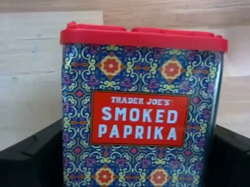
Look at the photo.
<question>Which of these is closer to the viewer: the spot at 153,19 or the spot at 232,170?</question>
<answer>The spot at 232,170</answer>
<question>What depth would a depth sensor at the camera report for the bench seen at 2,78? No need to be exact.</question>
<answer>4in</answer>
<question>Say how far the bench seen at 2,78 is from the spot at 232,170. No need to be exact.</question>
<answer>5in</answer>
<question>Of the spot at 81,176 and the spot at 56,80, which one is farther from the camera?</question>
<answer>The spot at 56,80</answer>
